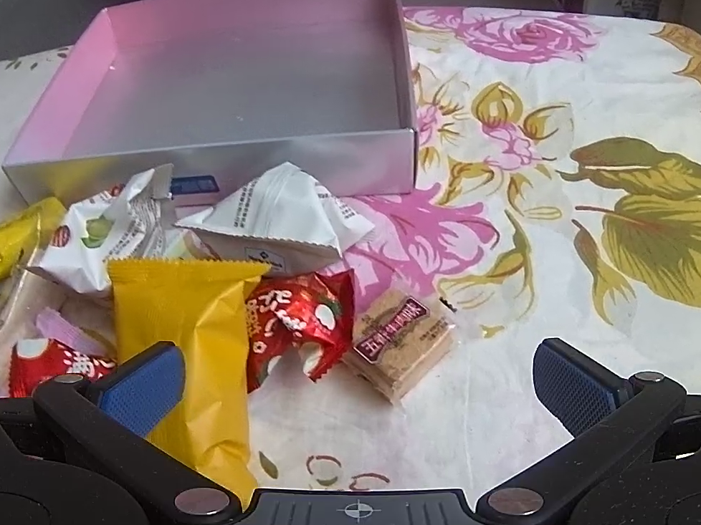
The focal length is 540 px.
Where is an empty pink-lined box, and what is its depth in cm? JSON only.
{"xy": [244, 87], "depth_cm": 37.8}
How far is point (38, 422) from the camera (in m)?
0.076
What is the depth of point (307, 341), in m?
0.217
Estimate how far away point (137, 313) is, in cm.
20.2
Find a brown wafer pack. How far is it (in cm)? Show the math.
Position in the image: (401, 344)
Edge pixels: (367, 307), (430, 368)
Size in the image = √((430 − 367)² + (368 − 307)²) = 88 px
Physical size ≈ 3.8 cm
Depth = focal length × physical size / size in the image = 540 × 3.8 / 88 = 23.3 cm
